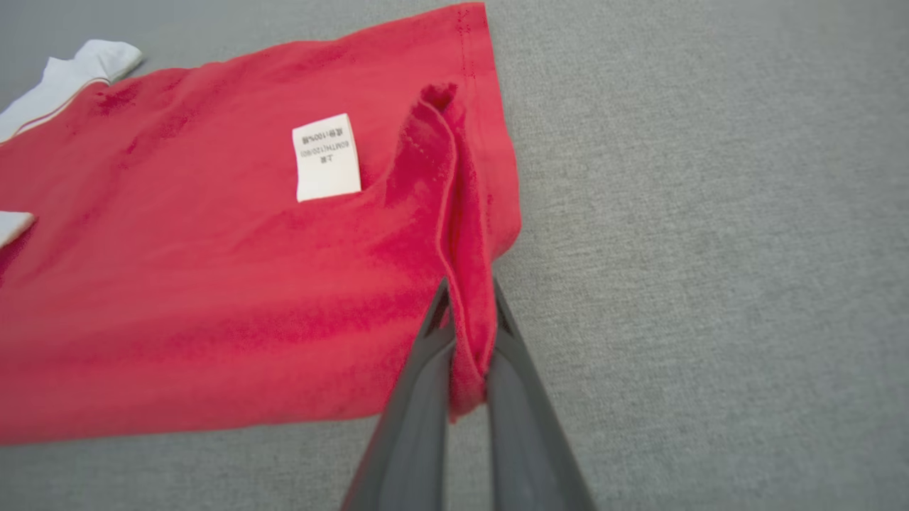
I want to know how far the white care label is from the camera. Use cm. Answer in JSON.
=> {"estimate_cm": 14.3}
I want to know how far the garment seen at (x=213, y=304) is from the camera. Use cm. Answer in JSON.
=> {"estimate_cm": 15.0}
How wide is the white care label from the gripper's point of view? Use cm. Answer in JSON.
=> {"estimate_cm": 2.6}
